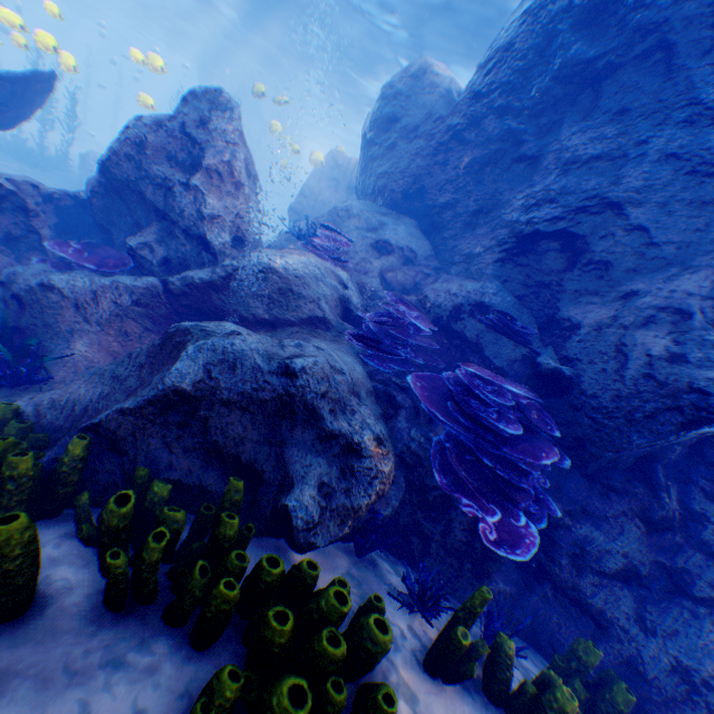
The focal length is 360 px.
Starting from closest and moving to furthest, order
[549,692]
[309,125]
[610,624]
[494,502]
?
[549,692] < [494,502] < [610,624] < [309,125]

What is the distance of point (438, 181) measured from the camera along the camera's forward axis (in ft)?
26.2

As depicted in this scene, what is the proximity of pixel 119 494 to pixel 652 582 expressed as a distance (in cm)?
544

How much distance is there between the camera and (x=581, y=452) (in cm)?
433

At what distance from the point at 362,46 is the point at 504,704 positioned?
84.7 feet

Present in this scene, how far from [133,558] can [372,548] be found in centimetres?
219

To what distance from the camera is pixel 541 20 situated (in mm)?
5957

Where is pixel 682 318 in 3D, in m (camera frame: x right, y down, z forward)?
(3.76, -0.45, 4.13)

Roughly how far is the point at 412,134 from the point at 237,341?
776cm

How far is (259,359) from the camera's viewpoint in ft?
10.7

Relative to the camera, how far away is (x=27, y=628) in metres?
1.86

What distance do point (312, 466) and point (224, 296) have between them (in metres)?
3.33

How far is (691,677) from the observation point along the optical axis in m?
3.65

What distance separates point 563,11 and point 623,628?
8715 mm

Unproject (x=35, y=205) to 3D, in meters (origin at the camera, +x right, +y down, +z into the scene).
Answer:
(-5.26, -2.47, 5.84)

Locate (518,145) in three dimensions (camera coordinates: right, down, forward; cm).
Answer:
(296, -389, 656)

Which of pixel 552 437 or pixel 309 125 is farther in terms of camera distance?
pixel 309 125

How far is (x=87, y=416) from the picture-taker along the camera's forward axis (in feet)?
10.7

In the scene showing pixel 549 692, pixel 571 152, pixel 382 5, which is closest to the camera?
pixel 549 692

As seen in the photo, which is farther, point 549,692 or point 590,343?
point 590,343

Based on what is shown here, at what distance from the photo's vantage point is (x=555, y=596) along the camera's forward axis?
4.27 metres

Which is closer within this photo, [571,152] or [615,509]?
[615,509]

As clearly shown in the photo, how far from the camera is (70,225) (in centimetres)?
722
